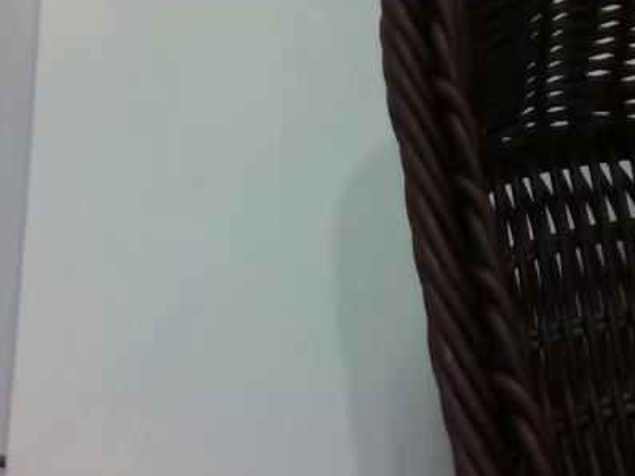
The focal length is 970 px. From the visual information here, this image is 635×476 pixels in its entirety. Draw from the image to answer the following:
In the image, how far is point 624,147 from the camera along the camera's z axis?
412 mm

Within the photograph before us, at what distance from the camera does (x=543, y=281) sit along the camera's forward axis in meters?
0.396

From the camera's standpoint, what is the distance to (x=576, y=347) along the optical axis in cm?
38.4

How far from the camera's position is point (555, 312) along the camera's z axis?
0.390 meters
